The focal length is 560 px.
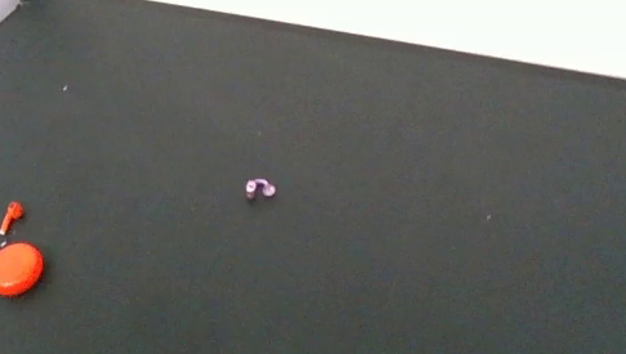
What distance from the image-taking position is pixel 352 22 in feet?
2.357

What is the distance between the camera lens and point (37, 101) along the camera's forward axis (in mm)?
665

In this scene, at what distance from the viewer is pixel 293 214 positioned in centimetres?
54.3

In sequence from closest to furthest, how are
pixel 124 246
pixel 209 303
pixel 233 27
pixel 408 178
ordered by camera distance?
pixel 209 303
pixel 124 246
pixel 408 178
pixel 233 27

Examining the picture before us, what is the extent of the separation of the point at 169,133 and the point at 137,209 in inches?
4.14

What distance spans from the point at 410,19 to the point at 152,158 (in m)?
0.354

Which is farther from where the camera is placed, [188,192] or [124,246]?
[188,192]

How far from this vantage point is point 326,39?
0.710m

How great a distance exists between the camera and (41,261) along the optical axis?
1.663 ft

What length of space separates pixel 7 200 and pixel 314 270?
13.18 inches

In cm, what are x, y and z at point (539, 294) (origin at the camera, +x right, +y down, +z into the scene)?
(18.6, 9.6, 48.3)

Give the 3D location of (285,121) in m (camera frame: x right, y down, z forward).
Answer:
(-0.032, -0.062, 0.621)

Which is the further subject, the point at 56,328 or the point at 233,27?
the point at 233,27

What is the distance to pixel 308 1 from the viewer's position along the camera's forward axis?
2.353 feet

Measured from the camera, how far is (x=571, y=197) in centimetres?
54.2

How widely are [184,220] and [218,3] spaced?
1.210ft

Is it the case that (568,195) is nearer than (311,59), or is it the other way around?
(568,195)

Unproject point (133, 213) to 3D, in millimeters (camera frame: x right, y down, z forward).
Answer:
(-180, 36, 551)

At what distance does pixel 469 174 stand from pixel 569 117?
5.48 inches

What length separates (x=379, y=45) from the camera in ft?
2.287

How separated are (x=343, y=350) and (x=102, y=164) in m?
0.325

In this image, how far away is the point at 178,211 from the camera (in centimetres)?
55.0

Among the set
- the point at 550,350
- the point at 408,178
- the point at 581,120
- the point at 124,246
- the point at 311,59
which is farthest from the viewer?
the point at 311,59
